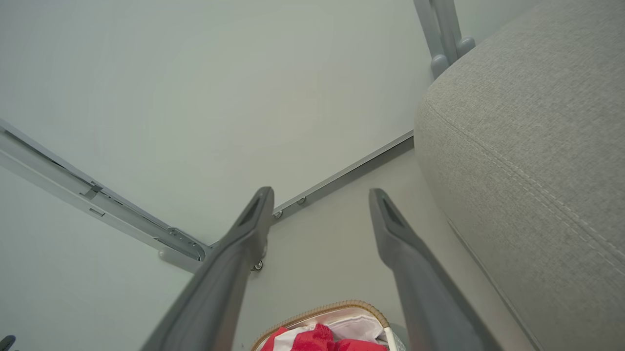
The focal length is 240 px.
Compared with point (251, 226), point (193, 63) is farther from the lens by forty-four centimetres.
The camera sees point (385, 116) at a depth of sixty-five centimetres.
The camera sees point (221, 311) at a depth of six centimetres.
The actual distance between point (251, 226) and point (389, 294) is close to fifty-two centimetres.
